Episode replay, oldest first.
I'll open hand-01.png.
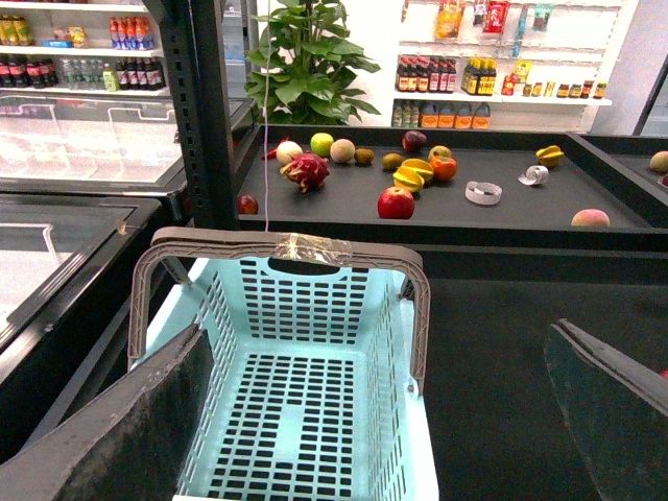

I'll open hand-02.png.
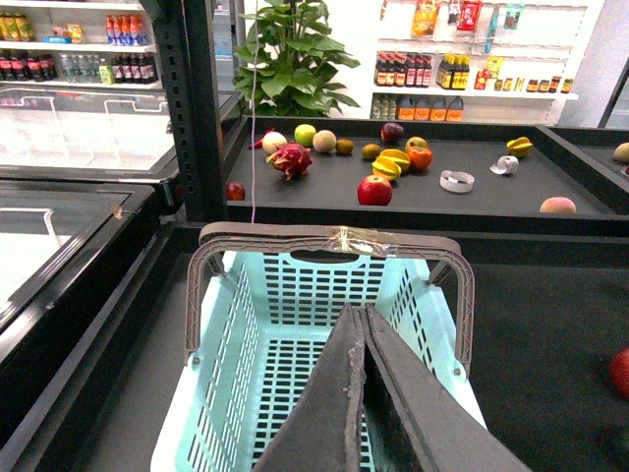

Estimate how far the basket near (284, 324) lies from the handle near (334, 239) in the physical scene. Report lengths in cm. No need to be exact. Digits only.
36
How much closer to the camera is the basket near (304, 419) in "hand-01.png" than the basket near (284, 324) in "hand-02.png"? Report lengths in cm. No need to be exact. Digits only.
11
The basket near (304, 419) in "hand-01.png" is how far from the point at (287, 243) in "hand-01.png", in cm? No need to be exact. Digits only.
31
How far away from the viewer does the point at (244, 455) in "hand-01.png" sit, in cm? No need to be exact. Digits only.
54
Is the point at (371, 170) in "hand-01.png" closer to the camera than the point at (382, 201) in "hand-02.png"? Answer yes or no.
No.
